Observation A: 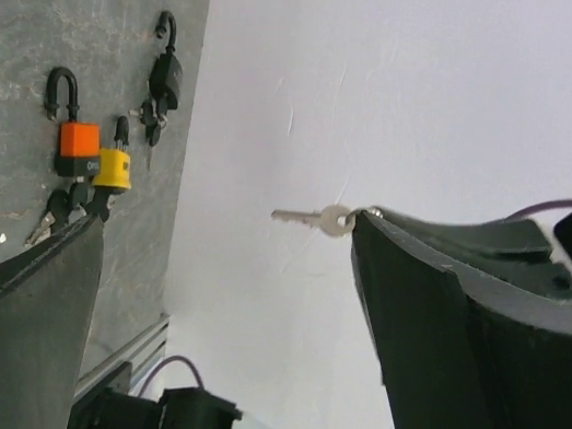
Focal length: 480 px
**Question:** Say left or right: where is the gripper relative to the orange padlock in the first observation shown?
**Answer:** right

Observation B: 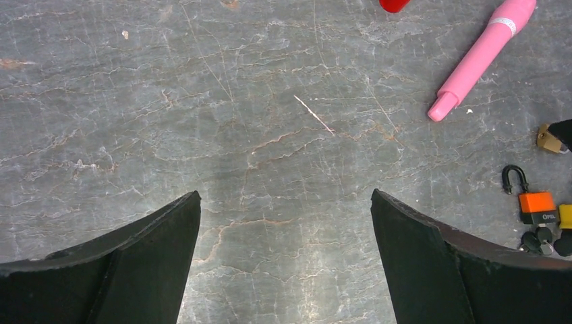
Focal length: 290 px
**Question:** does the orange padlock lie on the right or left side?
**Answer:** right

